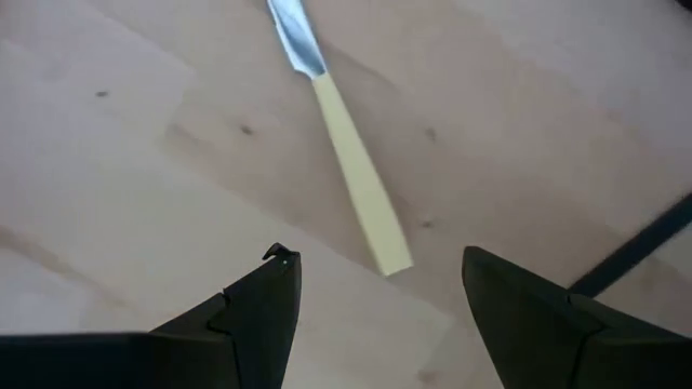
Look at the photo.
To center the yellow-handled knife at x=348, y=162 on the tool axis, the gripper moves 1 cm left and 1 cm up.
